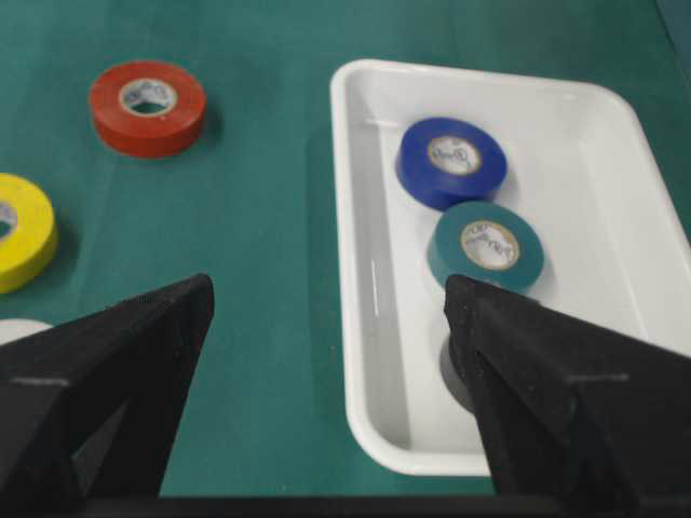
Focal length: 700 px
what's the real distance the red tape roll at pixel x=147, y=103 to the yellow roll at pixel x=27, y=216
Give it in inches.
4.8
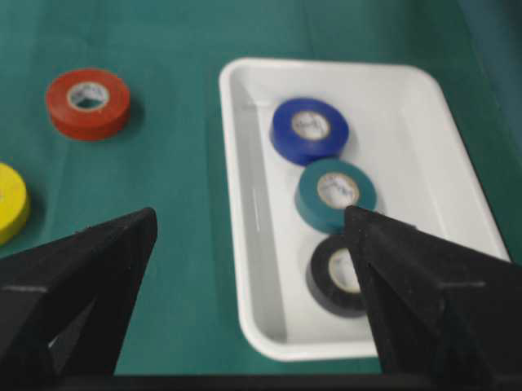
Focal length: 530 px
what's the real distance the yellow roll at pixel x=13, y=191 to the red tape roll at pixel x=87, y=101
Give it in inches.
4.7
